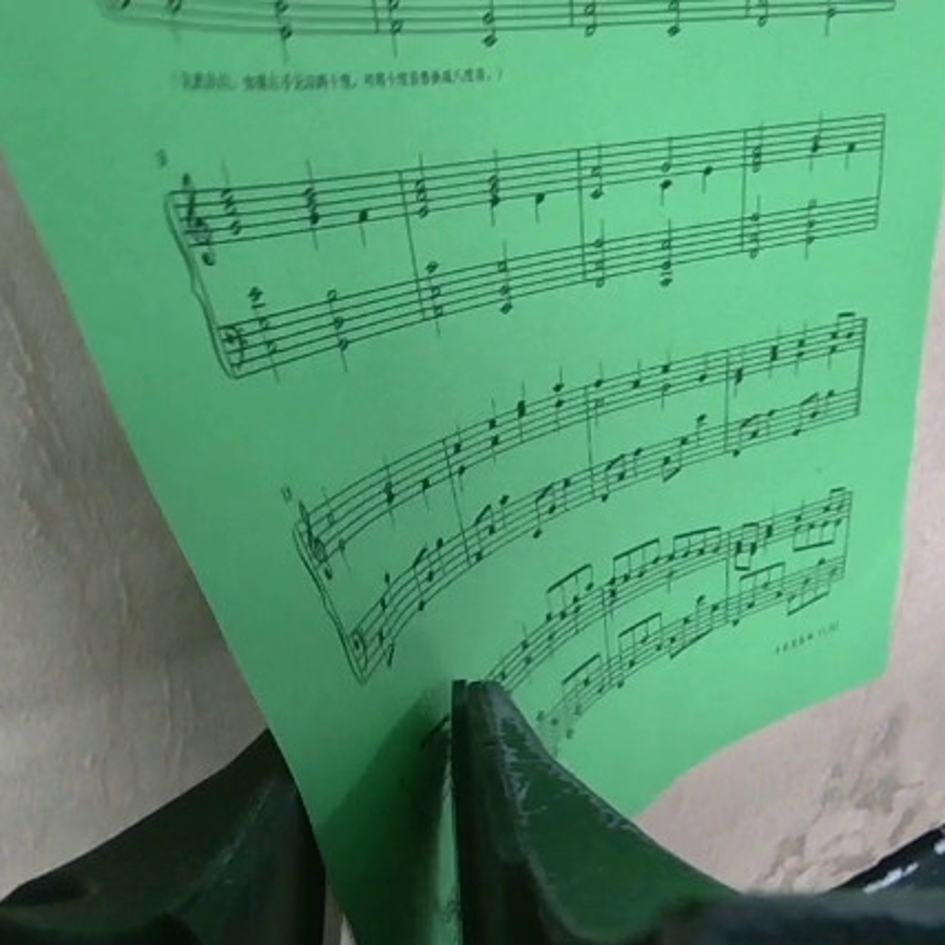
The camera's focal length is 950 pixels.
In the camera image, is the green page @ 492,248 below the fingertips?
No.
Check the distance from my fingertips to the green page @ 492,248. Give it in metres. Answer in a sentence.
The distance separating the green page @ 492,248 from the fingertips is 0.075 meters.
